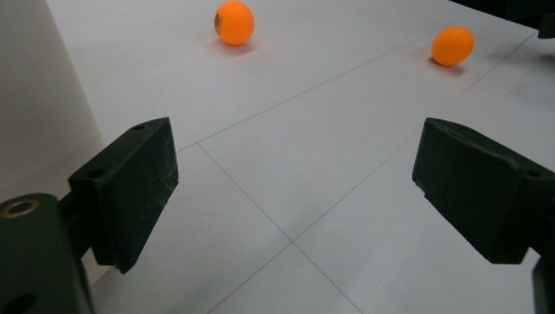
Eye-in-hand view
(1) At what distance from the camera does point (x=340, y=20) appear? Use inches.
Solution: 14.9
(2) Give me the range from the camera to point (x=228, y=134). Use inches.
Solution: 7.8
(3) What is the depth value of point (x=181, y=92)? Use inches.
Solution: 8.8
(4) How far does the camera sit from point (x=145, y=153)? Use inches.
Solution: 3.1
(5) Please report the distance between the lens and point (x=394, y=90). Use inches.
Solution: 10.7
(6) What's the distance to point (x=390, y=139) from the camera position? Use inches.
Solution: 8.7
(7) Need depth of point (x=249, y=221) from the camera. Use inches.
Solution: 6.1
